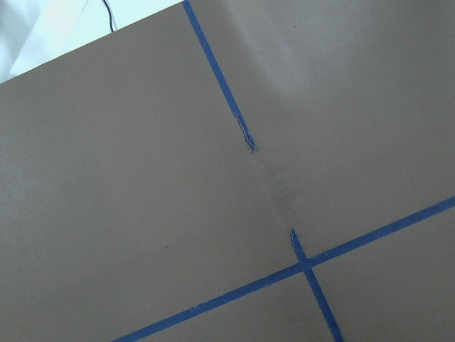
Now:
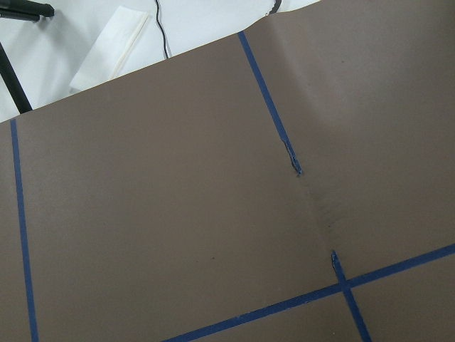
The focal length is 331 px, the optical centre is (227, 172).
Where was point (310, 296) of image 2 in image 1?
[269, 278]
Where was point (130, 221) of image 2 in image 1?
[75, 214]
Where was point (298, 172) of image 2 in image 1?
[252, 148]
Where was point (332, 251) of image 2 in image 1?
[291, 229]
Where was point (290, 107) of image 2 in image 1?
[241, 79]
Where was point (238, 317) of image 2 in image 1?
[195, 307]
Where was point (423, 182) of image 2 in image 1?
[383, 149]
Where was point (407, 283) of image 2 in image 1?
[369, 258]
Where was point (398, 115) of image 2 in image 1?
[355, 79]
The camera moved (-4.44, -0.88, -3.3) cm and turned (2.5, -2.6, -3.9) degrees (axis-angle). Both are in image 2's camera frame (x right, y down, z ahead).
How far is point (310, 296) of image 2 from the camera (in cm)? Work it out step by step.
Same point in image 1: (269, 278)
Lens distortion: small
Corrected for the turn = (269, 278) rotated by (-2.5, 2.6, 3.9) degrees = (277, 298)
Shift in x = 277 - 310 = -33 px
Pixels from centre = 277 - 227 = 50 px
Depth = (focal length * move right - pixels from centre * move ahead) / shift = (331 * (-4.44) - 50 * (-3.3)) / (-33) = (-1469.64 - (-165)) / (-33) = -1304.64 / (-33) = 39.5 cm
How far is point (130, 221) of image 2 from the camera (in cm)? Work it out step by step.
Same point in image 1: (75, 214)
Lens distortion: small
Corrected for the turn = (75, 214) rotated by (-2.5, 2.6, 3.9) degrees = (89, 218)
Shift in x = 89 - 130 = -41 px
Pixels from centre = 89 - 227 = -138 px
Depth = (focal length * move right - pixels from centre * move ahead) / shift = (331 * (-4.44) - (-138) * (-3.3)) / (-41) = (-1469.64 - 455.4) / (-41) = -1925.04 / (-41) = 47.0 cm
